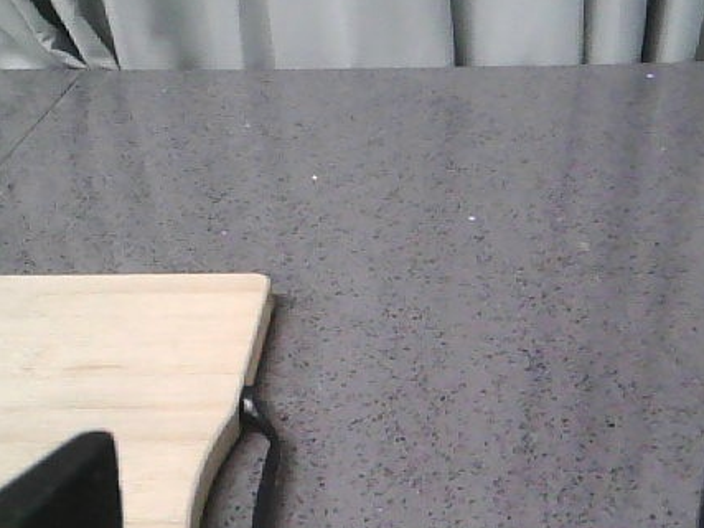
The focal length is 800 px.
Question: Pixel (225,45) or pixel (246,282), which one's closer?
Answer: Pixel (246,282).

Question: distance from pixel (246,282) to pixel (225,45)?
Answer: Around 14.2 inches.

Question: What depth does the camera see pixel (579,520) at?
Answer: Around 12.3 inches.

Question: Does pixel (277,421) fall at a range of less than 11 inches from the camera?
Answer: Nope.

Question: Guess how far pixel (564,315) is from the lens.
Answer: Around 16.3 inches.

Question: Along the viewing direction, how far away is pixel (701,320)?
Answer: Around 15.8 inches.

